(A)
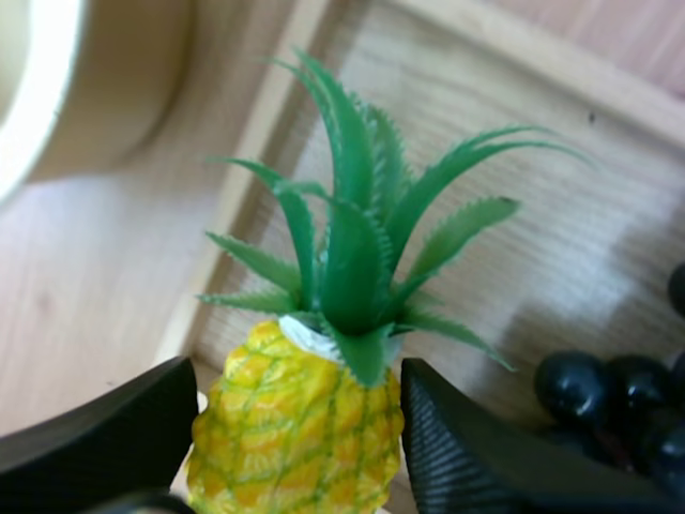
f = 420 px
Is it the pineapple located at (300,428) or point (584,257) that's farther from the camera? Point (584,257).
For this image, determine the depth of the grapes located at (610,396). 11.2 cm.
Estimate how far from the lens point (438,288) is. 14.2 cm.
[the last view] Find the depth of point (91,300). 19.4 cm.
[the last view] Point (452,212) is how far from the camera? 13.4 cm.
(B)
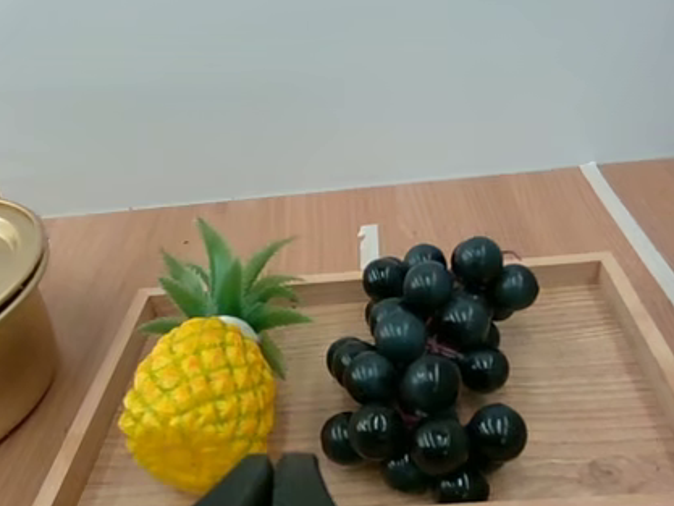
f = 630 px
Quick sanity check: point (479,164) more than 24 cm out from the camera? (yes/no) Yes.
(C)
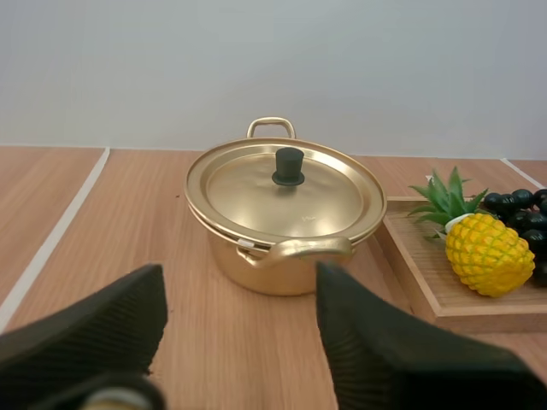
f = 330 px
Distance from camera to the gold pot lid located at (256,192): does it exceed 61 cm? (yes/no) No.
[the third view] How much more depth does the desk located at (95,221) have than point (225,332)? 9.0 cm.
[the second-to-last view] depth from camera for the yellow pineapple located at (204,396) 22.0 cm.
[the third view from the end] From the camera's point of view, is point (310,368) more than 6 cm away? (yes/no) Yes.
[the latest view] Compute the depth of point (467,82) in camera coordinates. 46.6 cm.
